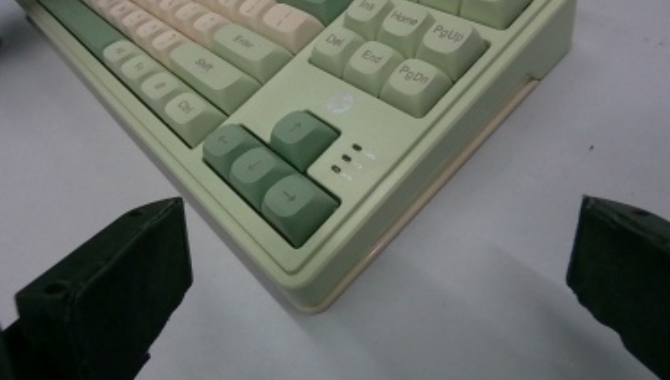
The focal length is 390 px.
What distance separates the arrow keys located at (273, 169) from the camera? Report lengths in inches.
4.8 inches.
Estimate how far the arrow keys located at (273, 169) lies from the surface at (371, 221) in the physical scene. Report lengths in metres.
0.034 metres.
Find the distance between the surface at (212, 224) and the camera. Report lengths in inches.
5.9 inches.
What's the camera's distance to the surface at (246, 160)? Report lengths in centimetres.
12.5 centimetres.
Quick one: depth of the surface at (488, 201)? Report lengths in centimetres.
13.0 centimetres.
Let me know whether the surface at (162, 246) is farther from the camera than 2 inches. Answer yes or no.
Yes.
